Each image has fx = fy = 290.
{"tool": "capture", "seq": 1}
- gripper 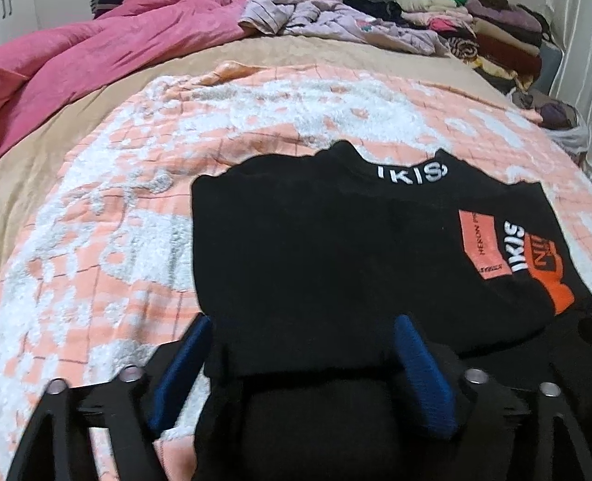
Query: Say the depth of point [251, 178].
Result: 21.3 cm
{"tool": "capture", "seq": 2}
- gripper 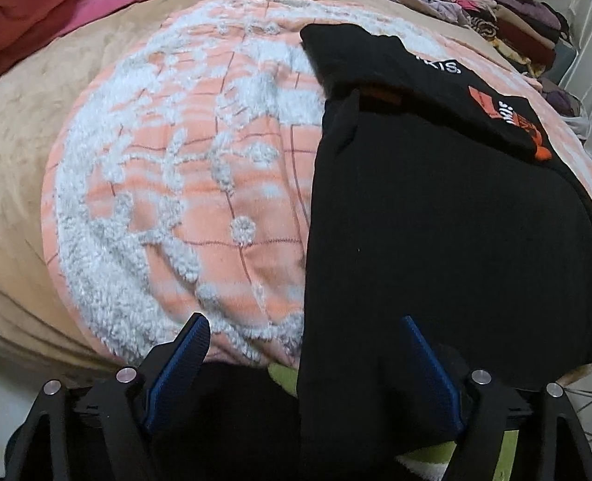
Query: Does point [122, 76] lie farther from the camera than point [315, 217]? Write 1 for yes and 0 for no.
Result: 1
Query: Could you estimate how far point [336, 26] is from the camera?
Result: 27.7 cm
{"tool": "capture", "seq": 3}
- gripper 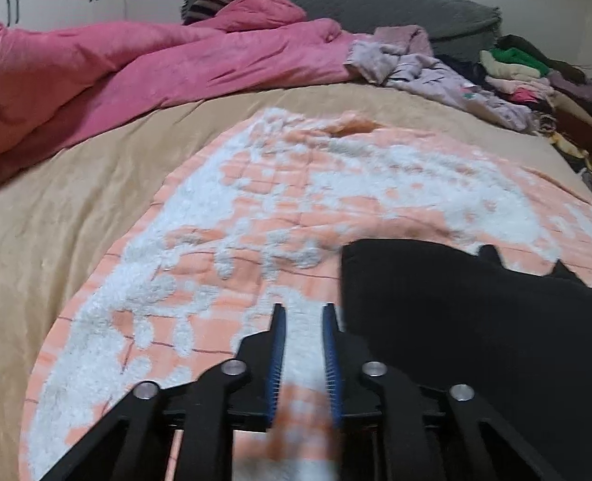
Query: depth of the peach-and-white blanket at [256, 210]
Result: 27.7 cm
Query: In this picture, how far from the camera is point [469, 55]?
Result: 131.4 cm
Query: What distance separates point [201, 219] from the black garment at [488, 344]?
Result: 25.6 cm
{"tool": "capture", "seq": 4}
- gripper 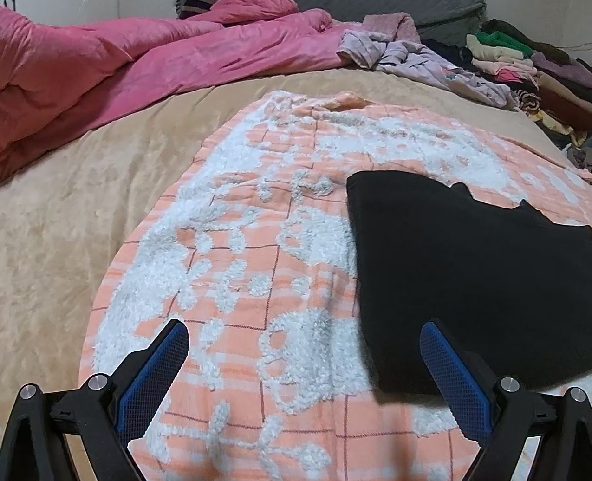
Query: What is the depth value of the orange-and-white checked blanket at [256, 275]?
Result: 23.2 cm
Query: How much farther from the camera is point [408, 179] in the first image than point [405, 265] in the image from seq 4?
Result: 4.9 cm
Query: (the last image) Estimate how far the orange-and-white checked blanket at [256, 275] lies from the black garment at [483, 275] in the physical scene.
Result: 19.6 cm
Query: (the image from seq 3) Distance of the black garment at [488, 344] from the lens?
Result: 15.1 cm
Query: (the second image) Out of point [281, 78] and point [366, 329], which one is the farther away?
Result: Point [281, 78]
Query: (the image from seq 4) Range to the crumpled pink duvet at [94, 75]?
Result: 43.6 cm
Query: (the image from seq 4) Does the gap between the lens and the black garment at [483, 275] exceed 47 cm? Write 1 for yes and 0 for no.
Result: 0
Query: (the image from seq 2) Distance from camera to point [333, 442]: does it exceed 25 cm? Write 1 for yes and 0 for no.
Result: 0
